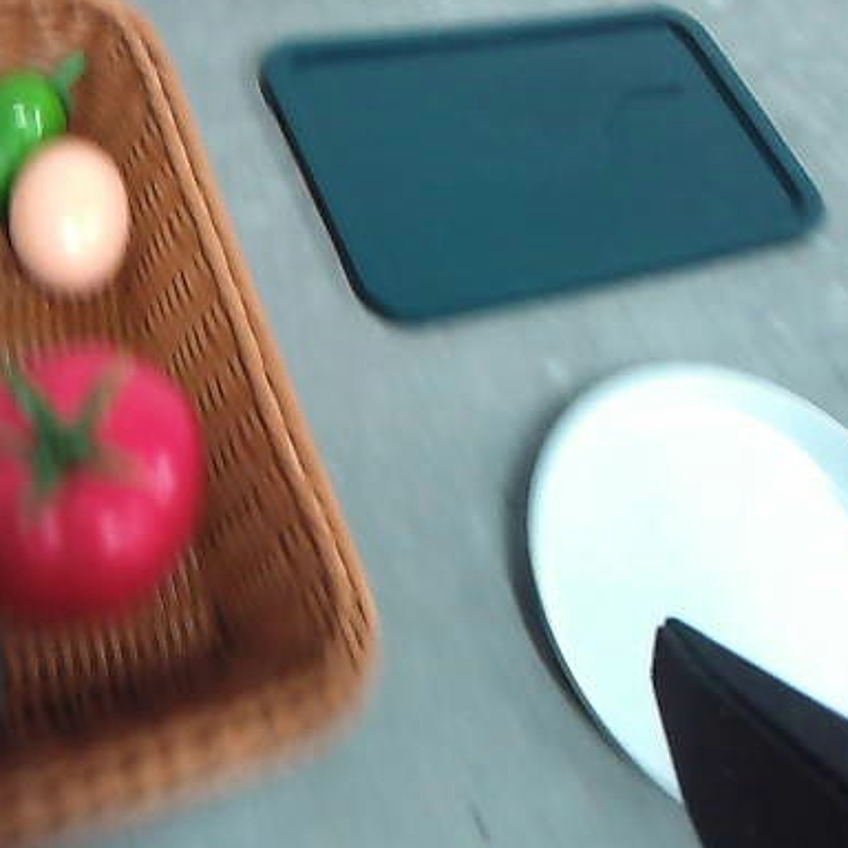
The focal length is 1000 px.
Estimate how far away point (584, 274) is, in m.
0.466
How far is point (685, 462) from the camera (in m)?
0.428
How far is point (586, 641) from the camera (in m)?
0.377
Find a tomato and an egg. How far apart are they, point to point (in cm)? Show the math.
Tomato: at (71, 464), depth ≈ 28.1 cm
Egg: at (71, 217), depth ≈ 35.9 cm
Offset in the image plane ≈ 8.7 cm
Depth offset = 35.9 − 28.1 = 7.8 cm
Total distance = √(offset in the image plane² + depth offset²) = √(8.7² + 7.8²) = 11.7 cm
